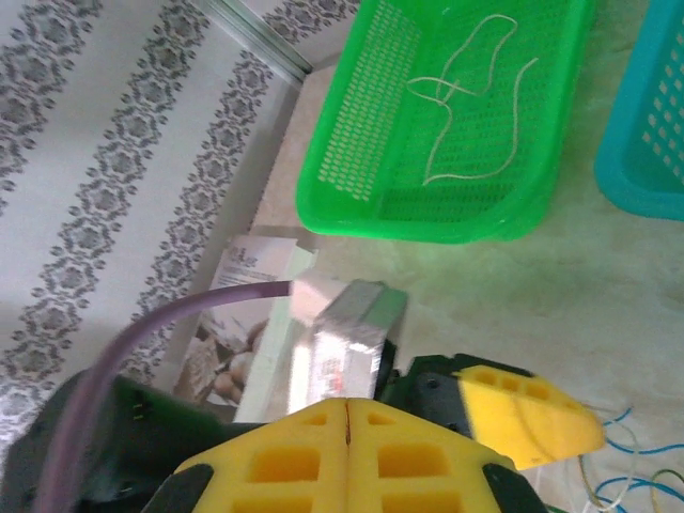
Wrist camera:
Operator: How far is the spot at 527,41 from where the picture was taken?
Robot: approximately 42.0 centimeters
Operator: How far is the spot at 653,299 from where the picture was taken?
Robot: approximately 28.2 centimeters
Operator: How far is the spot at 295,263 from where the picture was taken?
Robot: approximately 52.6 centimeters
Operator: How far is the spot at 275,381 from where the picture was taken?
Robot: approximately 51.8 centimeters
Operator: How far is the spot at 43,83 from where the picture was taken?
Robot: approximately 54.2 centimeters
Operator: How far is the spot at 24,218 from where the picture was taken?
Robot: approximately 54.3 centimeters
